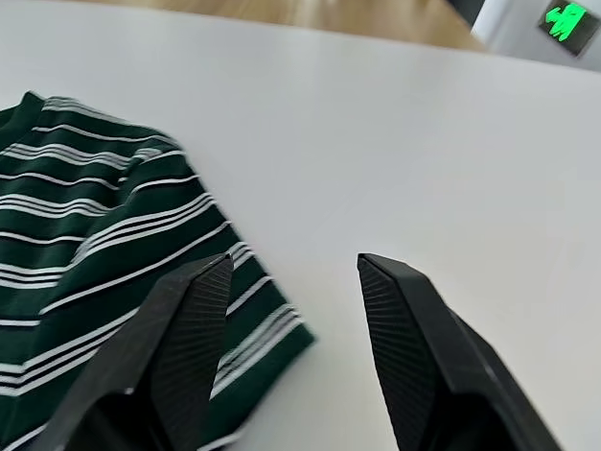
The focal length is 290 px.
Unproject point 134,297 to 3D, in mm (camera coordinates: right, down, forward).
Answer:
(-74, 32, 128)

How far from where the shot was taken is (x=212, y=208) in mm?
165

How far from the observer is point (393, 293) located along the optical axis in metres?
0.070

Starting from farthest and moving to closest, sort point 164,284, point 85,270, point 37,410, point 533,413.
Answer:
point 85,270
point 37,410
point 164,284
point 533,413

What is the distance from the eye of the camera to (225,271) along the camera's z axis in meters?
0.096

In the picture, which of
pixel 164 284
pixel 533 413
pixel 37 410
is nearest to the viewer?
pixel 533 413

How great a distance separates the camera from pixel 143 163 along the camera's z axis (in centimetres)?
17.4

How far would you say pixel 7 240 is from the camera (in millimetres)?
140

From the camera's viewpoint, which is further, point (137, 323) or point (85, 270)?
point (85, 270)

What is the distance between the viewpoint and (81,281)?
0.124 meters

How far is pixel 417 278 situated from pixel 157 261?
0.396 ft

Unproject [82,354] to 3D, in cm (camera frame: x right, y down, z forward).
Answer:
(-8.5, 5.0, 11.0)

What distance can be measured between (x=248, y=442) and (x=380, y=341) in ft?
0.209

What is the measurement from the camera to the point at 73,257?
138 mm

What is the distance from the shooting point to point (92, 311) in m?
0.120

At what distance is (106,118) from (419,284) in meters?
0.225

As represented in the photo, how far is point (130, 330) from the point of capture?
0.193 ft

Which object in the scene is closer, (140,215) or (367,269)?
(367,269)

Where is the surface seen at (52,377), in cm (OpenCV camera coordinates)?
(-9.2, 5.6, 10.3)

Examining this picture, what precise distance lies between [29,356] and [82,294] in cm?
2.8

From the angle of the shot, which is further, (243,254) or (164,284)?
(243,254)

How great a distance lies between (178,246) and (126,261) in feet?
0.079

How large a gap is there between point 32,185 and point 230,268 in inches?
5.67
